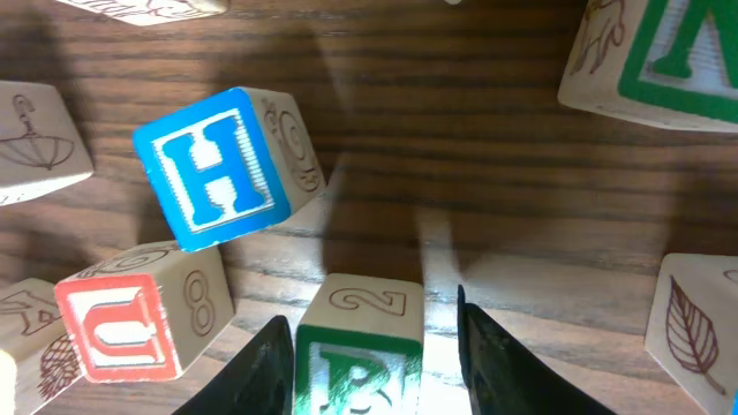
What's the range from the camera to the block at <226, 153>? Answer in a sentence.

The distance between the lens and the block at <226, 153> is 8 cm.

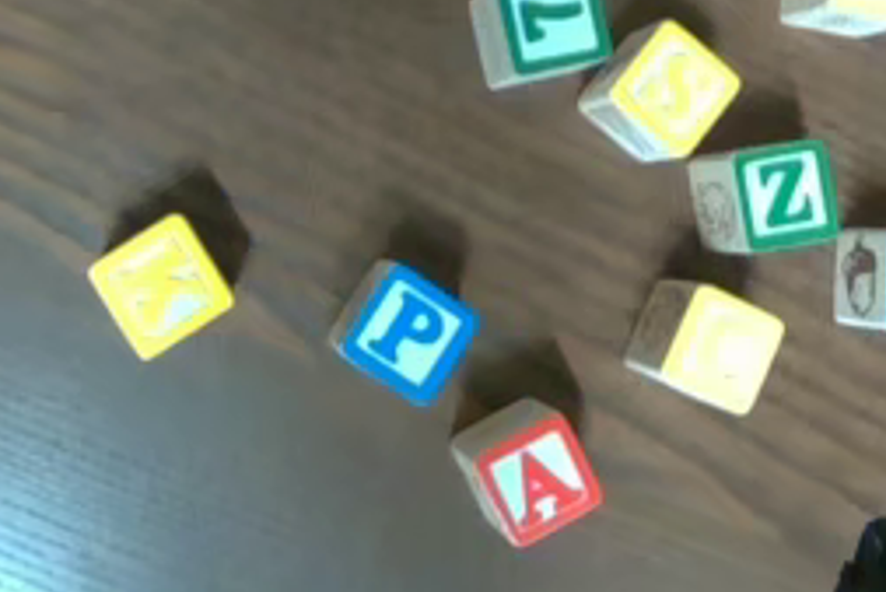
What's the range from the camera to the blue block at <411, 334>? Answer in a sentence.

The distance between the lens and the blue block at <411, 334> is 32 cm.

